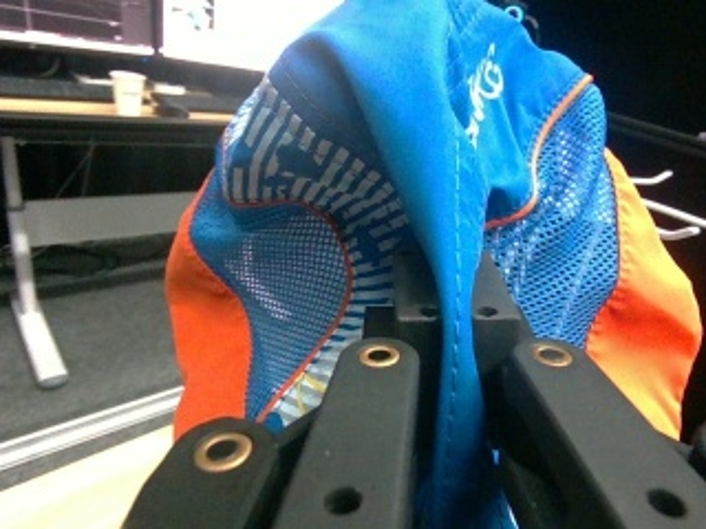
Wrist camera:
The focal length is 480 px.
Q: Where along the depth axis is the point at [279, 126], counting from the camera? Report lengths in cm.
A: 11.5 centimeters.
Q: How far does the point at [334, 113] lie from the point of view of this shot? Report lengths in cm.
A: 10.7 centimeters.
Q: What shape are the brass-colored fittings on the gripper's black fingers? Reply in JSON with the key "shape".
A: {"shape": "round ring"}
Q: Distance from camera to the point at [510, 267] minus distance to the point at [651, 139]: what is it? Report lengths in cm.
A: -91.7 centimeters.
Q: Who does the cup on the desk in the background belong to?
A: I can't tell from the photo who owns the cup.
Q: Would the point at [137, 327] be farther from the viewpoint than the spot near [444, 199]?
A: Yes.
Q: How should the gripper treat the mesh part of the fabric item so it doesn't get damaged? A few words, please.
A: Gently, without snagging or pulling it
